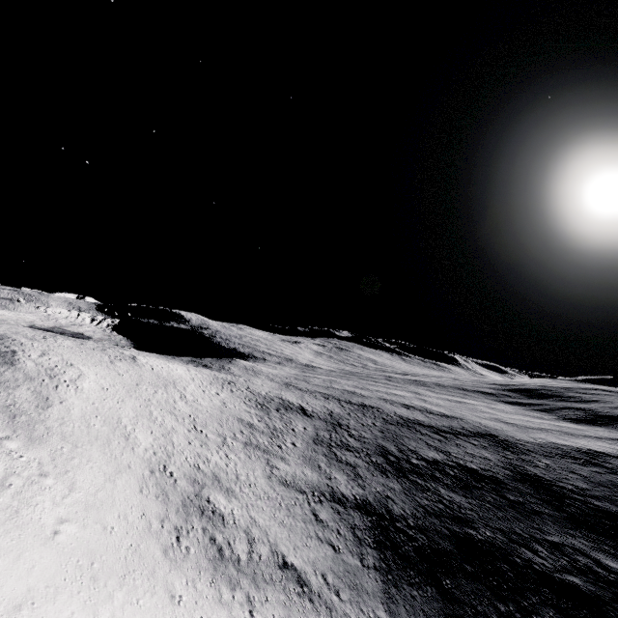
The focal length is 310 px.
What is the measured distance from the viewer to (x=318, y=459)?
155ft

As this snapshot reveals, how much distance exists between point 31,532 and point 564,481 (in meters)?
66.7

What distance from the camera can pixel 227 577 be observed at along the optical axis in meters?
23.8

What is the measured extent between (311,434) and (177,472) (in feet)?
91.1

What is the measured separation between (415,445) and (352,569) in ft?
112

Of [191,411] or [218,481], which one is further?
[191,411]

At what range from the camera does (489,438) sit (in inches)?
2650

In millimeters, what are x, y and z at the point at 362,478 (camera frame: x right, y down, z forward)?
(7745, 24491, 44656)

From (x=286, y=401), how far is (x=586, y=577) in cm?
5275

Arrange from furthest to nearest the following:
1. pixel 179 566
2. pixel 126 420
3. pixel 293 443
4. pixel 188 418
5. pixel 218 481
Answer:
pixel 293 443 > pixel 188 418 > pixel 126 420 > pixel 218 481 > pixel 179 566

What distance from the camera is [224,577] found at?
23.7 meters

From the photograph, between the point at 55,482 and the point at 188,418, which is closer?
the point at 55,482

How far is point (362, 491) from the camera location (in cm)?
4169

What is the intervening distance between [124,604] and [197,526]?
9.48m

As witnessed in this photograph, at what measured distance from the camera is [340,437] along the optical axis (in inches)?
2243

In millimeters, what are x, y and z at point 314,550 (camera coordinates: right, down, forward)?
(514, 23411, 29906)

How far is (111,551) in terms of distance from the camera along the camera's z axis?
69.2 ft

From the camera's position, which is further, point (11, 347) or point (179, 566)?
point (11, 347)

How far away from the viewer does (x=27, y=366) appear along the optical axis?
35969mm

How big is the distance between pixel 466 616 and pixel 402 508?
1342 cm

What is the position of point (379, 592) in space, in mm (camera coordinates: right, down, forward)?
(6324, 25251, 27531)

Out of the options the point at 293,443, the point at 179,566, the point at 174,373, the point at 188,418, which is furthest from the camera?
the point at 174,373

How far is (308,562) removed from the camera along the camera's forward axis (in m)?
28.4
